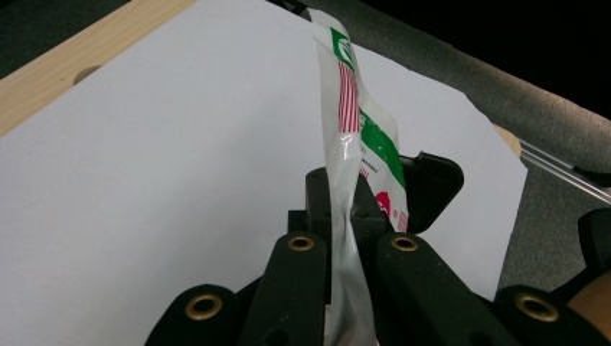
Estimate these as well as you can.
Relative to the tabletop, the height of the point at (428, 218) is 11.7 cm.
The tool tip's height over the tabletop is 19.7 cm.
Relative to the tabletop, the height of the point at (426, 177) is 14.8 cm.
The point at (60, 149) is 0.0 cm above the tabletop.
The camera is 29.9 cm above the tabletop.
